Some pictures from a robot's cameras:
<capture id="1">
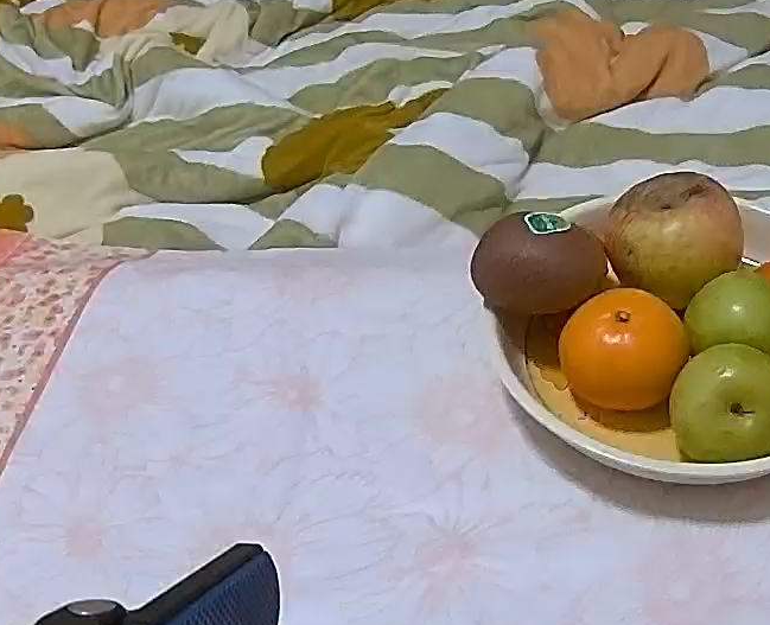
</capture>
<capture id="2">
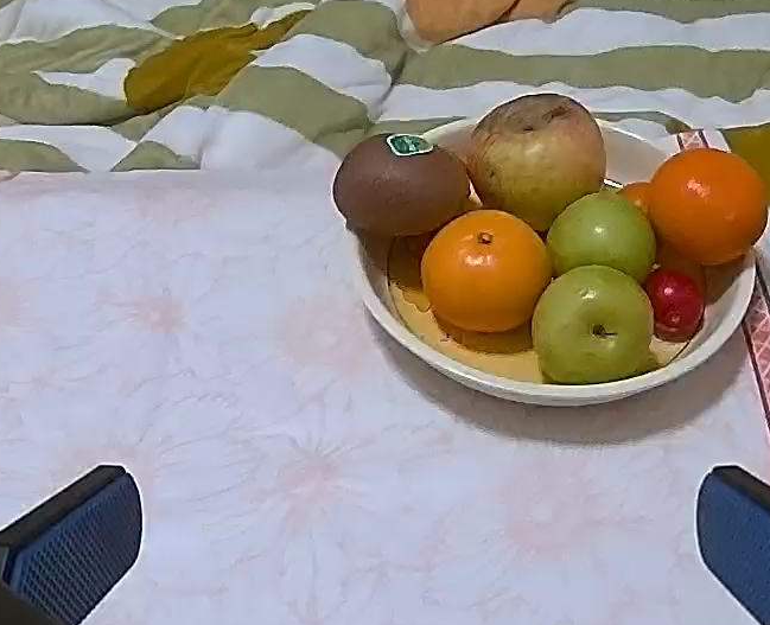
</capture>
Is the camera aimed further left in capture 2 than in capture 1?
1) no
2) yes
1)

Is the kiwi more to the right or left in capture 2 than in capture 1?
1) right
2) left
2)

